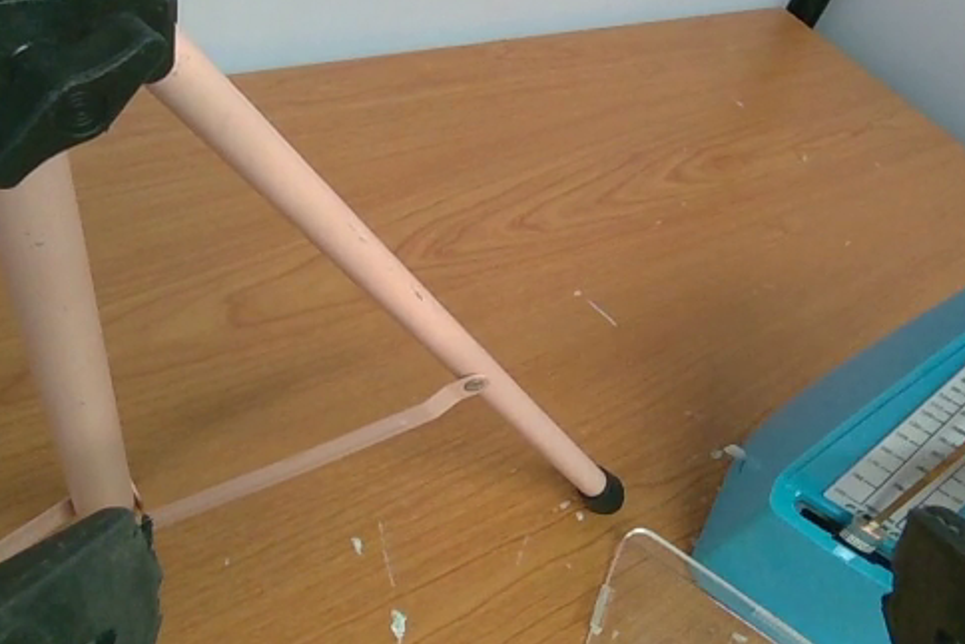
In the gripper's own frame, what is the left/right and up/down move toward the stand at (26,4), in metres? left 0.081, then up 0.058
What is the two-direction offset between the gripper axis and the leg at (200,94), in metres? left 0.066, then up 0.038
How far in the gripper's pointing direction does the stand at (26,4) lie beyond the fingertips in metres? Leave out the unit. 0.061
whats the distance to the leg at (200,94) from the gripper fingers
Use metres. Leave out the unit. 0.115
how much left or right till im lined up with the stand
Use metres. left 0.081
